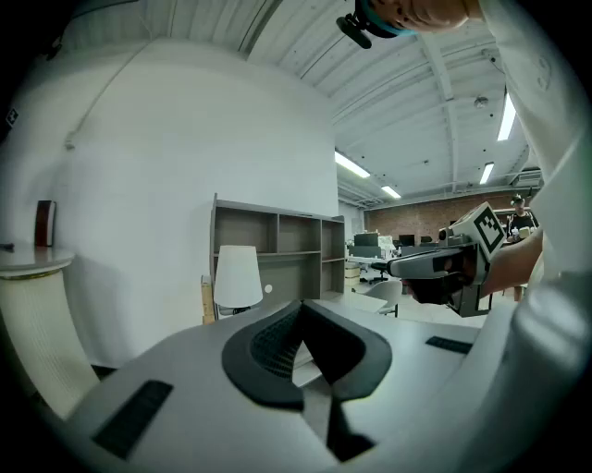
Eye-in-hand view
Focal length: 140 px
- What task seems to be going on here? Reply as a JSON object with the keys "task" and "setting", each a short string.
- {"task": "a person appears to be using hand-held grippers, perhaps to record a manipulation demonstration", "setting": "an indoor office or workshop space"}
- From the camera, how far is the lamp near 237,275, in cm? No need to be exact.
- Approx. 38 cm
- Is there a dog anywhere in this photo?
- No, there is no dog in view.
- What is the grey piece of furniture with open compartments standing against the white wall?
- It is a shelving unit, like a desk hutch or bookcase.
